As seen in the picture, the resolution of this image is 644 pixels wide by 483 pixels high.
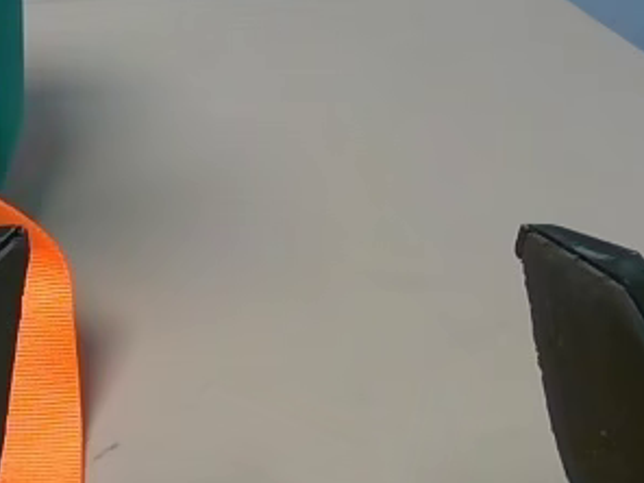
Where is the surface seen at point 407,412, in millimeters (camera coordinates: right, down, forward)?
(22, 46, 239)

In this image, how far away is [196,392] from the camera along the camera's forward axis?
0.772 feet

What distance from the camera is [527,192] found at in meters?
0.338

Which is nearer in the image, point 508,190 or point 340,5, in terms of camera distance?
point 508,190

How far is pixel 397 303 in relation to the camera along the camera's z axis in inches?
10.90

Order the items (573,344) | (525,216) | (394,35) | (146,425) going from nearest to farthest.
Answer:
(573,344) < (146,425) < (525,216) < (394,35)

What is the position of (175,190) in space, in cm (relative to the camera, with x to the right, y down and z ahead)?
(-5.5, -1.9, 31.7)

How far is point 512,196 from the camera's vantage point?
334mm

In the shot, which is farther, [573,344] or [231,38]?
[231,38]

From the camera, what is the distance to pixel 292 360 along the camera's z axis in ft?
0.823

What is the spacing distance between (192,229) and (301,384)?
8.0 centimetres

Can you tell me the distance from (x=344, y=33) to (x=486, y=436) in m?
0.272

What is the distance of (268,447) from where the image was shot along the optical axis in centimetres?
22.4

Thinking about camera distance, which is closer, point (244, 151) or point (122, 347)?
point (122, 347)

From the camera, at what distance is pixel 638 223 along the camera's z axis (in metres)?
0.328

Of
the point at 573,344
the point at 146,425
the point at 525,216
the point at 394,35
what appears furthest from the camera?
the point at 394,35

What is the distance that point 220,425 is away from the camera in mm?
227

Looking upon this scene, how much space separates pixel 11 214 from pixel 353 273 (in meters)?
0.119

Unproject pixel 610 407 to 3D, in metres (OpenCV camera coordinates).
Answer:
(0.032, 0.019, 0.103)

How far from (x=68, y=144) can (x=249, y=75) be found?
4.06 inches

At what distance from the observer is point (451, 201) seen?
0.329m

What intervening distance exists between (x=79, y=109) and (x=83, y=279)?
0.386 ft

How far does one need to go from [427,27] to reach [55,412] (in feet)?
1.077
